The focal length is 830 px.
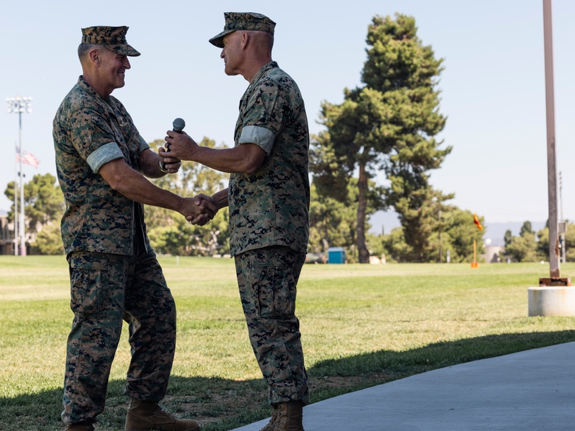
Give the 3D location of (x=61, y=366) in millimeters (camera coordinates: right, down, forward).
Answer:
(-2431, 1617, 8937)

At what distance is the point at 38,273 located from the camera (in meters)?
40.8

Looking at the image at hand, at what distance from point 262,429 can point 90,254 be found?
51.1 inches

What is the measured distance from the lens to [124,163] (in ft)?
14.2

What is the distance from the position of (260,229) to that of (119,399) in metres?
2.90

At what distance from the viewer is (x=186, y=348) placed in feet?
33.6

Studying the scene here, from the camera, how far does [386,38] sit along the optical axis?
196 feet

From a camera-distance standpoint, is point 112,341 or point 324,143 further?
point 324,143

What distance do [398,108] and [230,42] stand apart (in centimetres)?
5486

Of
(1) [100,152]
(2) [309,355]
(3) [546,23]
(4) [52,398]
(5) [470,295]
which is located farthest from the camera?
(5) [470,295]

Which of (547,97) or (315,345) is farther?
(547,97)

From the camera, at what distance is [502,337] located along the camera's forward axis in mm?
10118

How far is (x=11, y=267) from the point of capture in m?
48.6

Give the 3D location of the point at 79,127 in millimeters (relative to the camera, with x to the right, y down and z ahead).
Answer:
(-1091, -462, 4375)

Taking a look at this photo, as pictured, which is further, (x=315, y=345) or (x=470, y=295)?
(x=470, y=295)

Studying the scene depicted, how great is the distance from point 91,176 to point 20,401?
2778 mm

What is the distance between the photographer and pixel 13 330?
12944mm

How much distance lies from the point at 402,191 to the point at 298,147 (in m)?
56.5

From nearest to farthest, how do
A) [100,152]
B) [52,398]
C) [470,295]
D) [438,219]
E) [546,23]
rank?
[100,152], [52,398], [546,23], [470,295], [438,219]

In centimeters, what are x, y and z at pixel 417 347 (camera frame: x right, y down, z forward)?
(151, 153, 966)

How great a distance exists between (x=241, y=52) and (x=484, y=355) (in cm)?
488

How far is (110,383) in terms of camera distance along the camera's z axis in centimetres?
739

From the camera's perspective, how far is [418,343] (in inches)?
398
